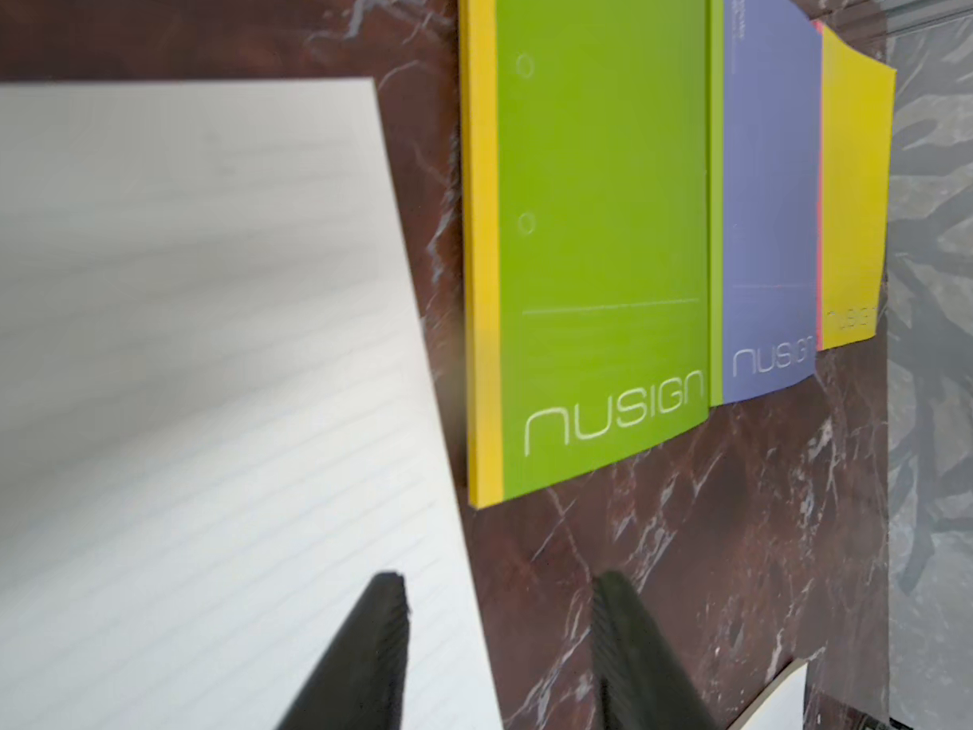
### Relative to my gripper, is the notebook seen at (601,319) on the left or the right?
Right.

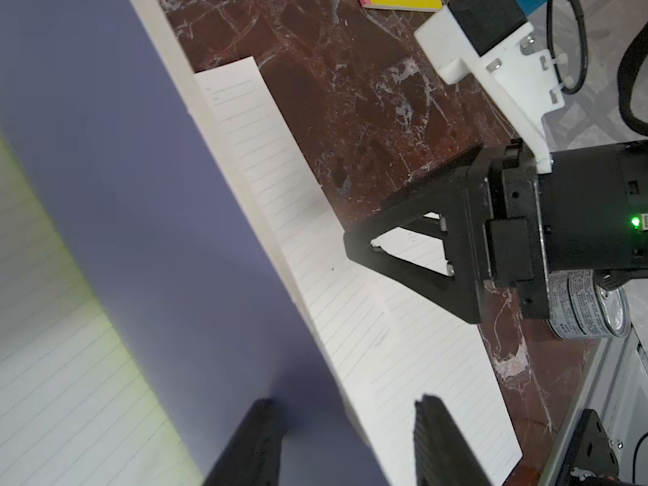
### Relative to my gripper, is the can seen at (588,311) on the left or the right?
Right.

